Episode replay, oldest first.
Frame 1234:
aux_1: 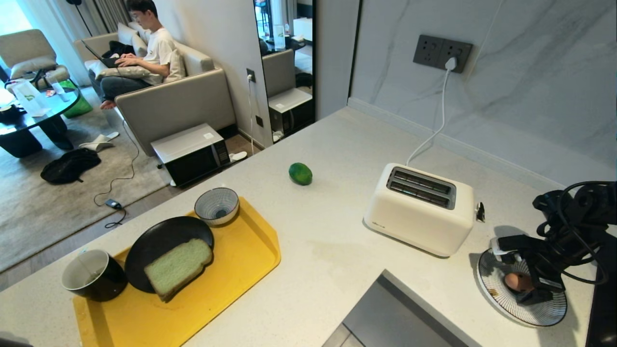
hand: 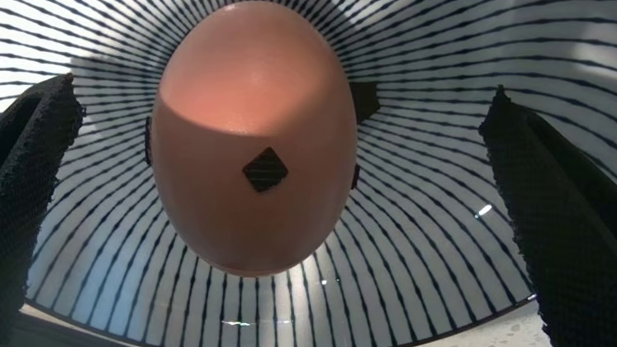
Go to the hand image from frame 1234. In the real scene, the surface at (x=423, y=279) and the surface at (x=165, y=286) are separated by 8 centimetres, point to point.
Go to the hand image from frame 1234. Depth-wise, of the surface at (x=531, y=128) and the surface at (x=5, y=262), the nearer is the surface at (x=5, y=262).
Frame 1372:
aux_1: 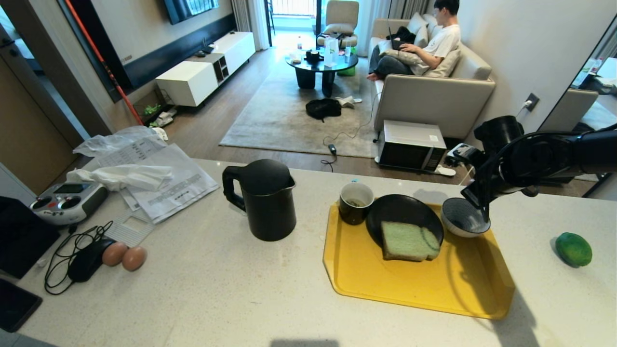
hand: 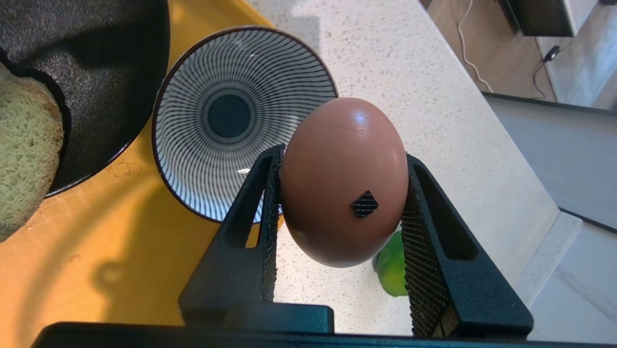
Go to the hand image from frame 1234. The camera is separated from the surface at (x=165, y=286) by 17 centimetres.
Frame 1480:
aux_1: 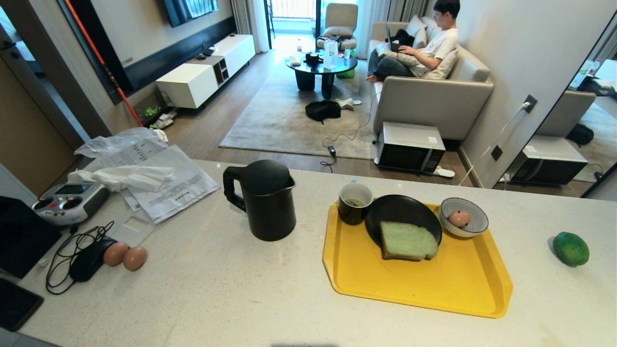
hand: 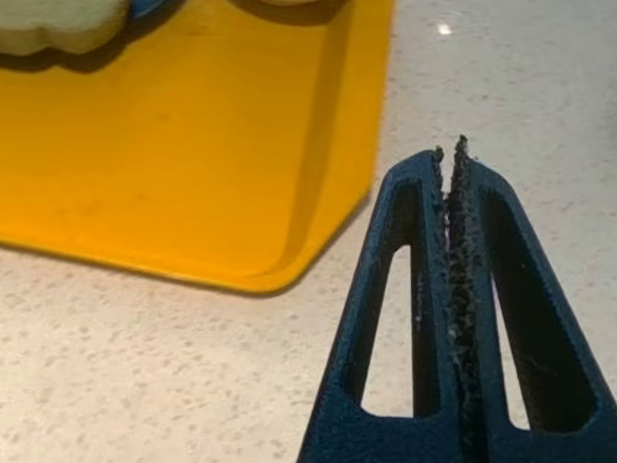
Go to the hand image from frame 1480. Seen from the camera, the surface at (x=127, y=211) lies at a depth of 41 centimetres.
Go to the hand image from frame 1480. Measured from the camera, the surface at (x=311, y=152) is 44 centimetres away.
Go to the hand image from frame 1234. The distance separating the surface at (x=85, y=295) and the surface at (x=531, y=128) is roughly 13 centimetres.
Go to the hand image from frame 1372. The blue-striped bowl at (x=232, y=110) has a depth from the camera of 21 centimetres.
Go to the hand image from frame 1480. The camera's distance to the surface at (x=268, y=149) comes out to 45 centimetres.
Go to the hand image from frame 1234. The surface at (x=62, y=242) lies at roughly 16 centimetres from the camera.
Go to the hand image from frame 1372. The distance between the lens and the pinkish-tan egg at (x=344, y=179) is 9 centimetres.
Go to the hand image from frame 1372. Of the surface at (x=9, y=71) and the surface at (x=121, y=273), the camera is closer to the surface at (x=9, y=71).
